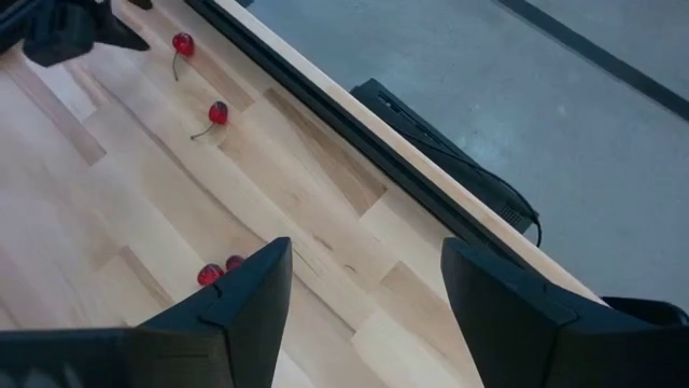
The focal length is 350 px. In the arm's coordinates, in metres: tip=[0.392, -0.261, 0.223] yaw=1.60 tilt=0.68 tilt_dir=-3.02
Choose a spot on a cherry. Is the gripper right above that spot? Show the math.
Cherry: at (183, 41)
Spot straight below the gripper: (374, 287)
Gap right in the image ≈ -0.206 m
Gap up in the image ≈ 0.265 m
Image right, in the arm's axes = (cos(yaw), sin(yaw)) = (cos(1.60), sin(1.60)) = (-0.029, 1.000)
Image up, in the arm's axes = (-sin(yaw), cos(yaw)) = (-1.000, -0.029)
Move = gap right × image right + gap up × image up = -0.206 × (-0.029, 1.000) + 0.265 × (-1.000, -0.029) = (-0.259, -0.214) m
Target = tip + move = (0.392, -0.261) + (-0.259, -0.214) = (0.133, -0.475) m
Length of the move = √((-0.259)² + (-0.214)²) = 0.336 m
Lined up (within 0.02 m)? 0.336 ≥ 0.02, so no
